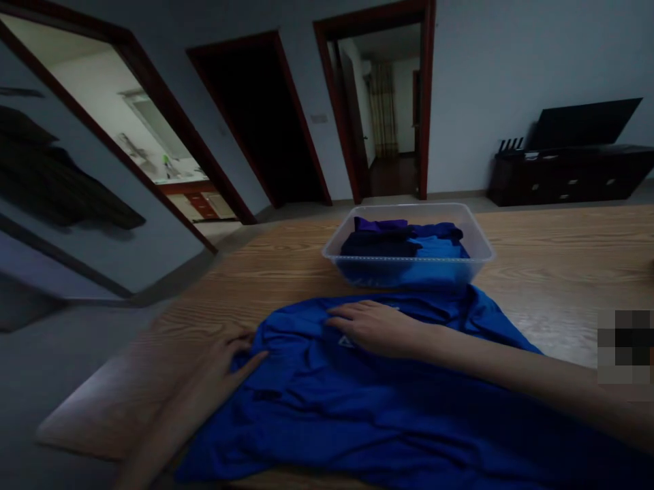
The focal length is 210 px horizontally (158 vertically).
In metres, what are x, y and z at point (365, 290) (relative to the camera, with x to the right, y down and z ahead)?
(0.083, 0.132, 0.449)

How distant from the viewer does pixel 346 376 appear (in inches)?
11.99

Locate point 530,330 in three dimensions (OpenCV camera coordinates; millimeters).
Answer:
(326, 185, 288)

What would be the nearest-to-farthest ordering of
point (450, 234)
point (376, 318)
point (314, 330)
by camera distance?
point (376, 318), point (314, 330), point (450, 234)

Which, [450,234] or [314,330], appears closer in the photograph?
[314,330]

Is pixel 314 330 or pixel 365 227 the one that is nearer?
pixel 314 330

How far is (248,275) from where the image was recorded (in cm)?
62.8

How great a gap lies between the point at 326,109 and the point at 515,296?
102.97 inches

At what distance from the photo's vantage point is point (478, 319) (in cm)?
31.3

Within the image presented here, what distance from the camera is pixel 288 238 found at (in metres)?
0.79

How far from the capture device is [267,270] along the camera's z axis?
0.63 metres

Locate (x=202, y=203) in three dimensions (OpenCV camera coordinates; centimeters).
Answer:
(-172.9, -79.1, 332.9)

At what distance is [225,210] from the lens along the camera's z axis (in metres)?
3.26

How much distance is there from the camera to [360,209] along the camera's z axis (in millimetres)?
587

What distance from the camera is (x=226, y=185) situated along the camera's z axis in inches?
106.92

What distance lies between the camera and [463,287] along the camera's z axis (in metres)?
0.36

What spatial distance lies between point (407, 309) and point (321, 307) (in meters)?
0.17

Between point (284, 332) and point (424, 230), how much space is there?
42.2 centimetres

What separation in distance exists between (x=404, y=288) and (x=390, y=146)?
22.937ft

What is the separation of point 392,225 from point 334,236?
174 mm

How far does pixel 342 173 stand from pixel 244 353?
2594 millimetres

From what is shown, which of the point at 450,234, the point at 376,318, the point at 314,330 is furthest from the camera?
the point at 450,234

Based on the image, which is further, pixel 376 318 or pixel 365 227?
pixel 365 227
